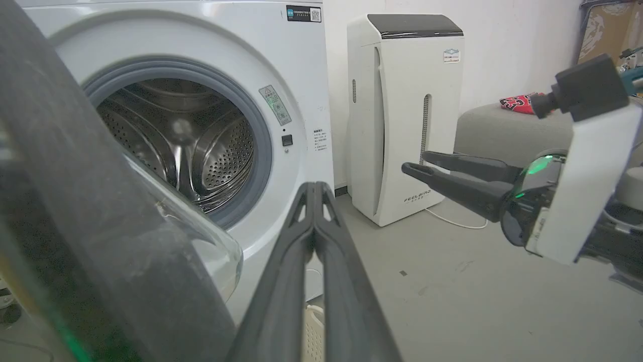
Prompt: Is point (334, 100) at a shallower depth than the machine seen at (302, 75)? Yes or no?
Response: no

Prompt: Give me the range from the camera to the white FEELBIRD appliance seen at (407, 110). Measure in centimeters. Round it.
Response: 80 centimeters

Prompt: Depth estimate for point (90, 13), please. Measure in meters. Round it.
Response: 0.30 meters

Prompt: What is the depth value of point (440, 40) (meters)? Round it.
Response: 0.78 meters

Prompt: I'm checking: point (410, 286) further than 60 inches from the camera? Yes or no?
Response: no

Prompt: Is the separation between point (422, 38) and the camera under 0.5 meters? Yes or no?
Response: no

